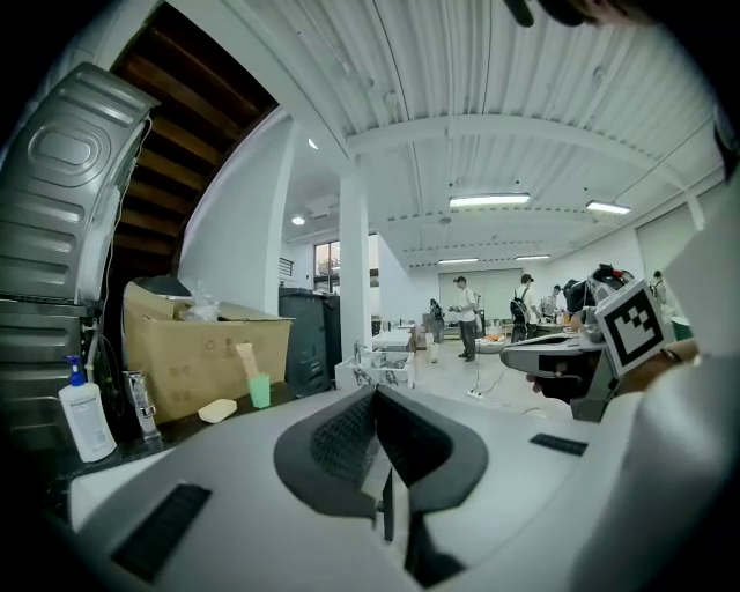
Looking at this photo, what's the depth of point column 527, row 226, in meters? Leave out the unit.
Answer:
2.910
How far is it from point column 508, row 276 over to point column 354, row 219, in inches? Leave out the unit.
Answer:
209.9
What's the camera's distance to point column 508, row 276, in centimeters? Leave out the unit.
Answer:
463.2
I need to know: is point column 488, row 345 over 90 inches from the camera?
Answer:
Yes.
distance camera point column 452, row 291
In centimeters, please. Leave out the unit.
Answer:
503.0
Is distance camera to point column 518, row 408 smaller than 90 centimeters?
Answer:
No.
